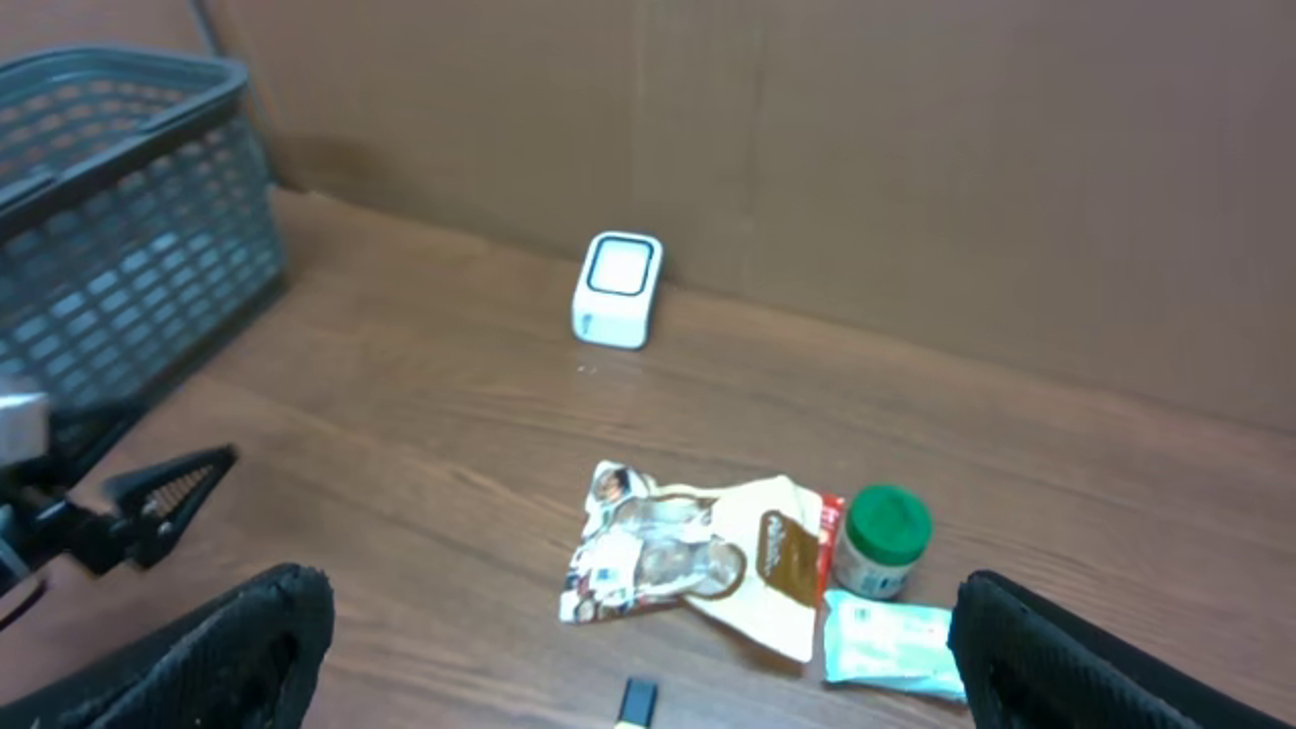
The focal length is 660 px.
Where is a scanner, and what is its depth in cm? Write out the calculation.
Pixel: (618, 288)
Edges: (605, 346), (627, 232)
Apparent size = √((627 - 605)² + (346 - 232)²) = 116 px
True size ≈ 14.1 cm
Depth = focal length × true size / apparent size = 660 × 14.1 / 116 = 80.2 cm
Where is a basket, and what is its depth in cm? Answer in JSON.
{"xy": [122, 203], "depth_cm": 62.1}
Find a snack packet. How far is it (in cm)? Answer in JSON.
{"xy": [699, 563], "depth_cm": 54.3}
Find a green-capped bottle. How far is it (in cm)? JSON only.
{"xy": [885, 535], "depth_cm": 50.8}
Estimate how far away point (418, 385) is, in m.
0.75
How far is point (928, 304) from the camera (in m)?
0.75
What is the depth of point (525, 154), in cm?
86.6
